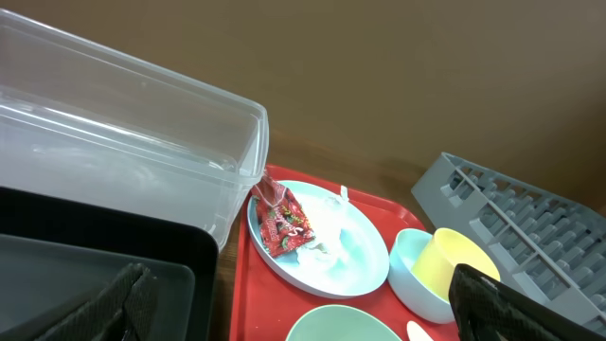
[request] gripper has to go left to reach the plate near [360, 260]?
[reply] no
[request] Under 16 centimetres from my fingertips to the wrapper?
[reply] no
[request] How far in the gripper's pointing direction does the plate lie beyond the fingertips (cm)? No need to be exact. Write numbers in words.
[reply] twenty-two centimetres
